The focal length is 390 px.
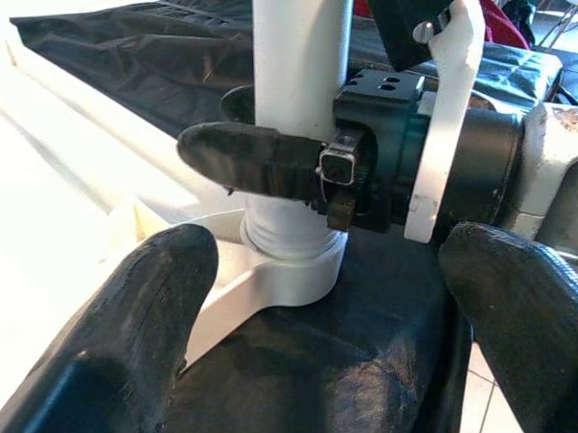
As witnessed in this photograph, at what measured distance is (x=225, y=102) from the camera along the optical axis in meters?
0.194

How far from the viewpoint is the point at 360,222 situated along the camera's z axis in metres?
0.150

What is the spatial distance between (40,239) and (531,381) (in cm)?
23.4

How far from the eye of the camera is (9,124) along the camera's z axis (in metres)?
0.307

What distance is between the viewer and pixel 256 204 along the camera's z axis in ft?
0.568

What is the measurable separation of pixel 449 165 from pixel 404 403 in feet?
0.361

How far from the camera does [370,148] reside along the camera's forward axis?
5.10 inches

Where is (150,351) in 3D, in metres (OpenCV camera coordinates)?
(-0.023, 0.022, 0.066)

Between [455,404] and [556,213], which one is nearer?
[556,213]

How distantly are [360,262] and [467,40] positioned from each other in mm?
148

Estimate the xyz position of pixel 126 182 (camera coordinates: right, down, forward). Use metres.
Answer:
(-0.103, -0.022, 0.249)

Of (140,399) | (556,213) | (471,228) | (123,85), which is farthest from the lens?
(123,85)

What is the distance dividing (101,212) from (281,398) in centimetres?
15.0

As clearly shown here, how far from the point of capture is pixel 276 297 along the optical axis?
0.651 feet

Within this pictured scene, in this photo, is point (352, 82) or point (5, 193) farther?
point (5, 193)

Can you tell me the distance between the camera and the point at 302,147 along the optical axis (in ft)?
0.441

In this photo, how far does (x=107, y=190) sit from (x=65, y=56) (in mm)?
289

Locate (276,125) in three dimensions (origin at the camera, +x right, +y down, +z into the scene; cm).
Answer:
(-0.5, -3.4, 14.6)

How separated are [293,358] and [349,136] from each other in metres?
0.110

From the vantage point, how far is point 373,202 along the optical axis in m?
0.138

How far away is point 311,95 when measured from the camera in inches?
5.42

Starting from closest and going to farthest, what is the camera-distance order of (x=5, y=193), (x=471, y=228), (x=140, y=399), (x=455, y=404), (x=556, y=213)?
(x=140, y=399) → (x=471, y=228) → (x=556, y=213) → (x=455, y=404) → (x=5, y=193)

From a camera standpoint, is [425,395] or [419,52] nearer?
[419,52]
